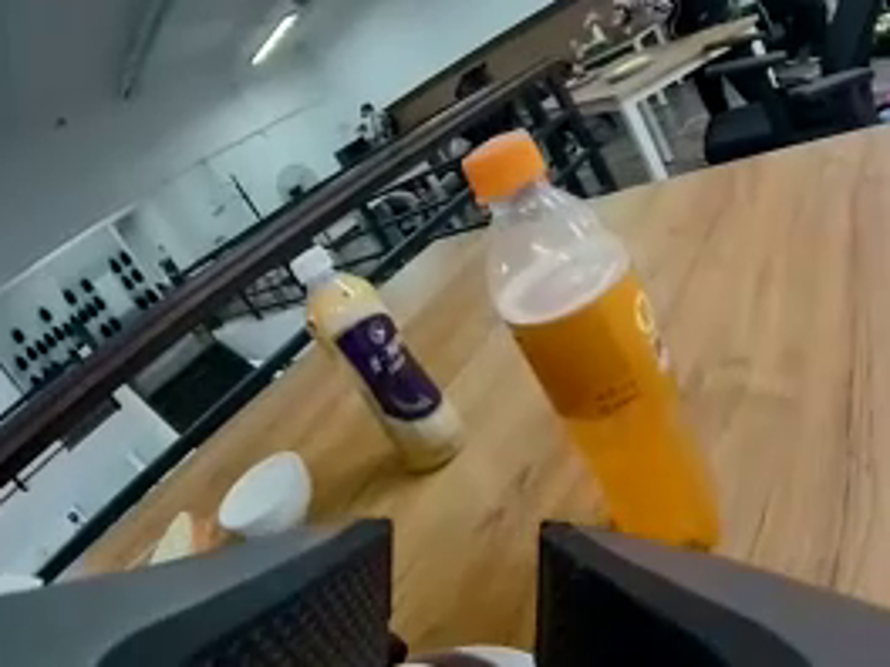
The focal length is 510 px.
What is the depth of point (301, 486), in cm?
48.4
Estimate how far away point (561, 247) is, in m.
0.198
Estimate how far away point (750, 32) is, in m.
1.860
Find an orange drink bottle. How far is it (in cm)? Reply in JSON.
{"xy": [571, 301], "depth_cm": 19.6}
